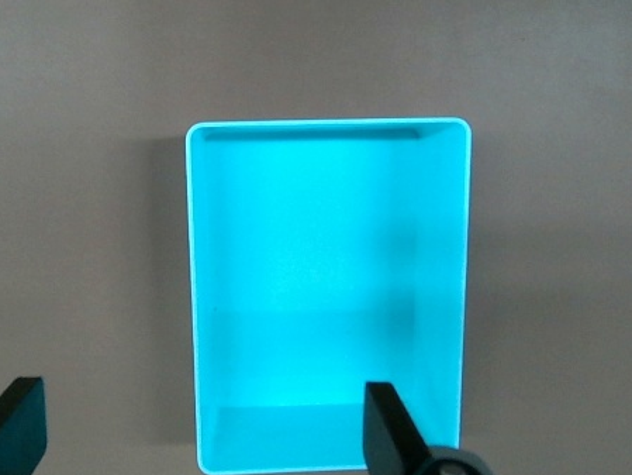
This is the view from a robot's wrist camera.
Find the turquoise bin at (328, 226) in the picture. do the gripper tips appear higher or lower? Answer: Lower
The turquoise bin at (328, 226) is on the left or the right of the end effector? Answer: Right!
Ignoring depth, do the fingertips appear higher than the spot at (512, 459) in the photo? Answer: Yes
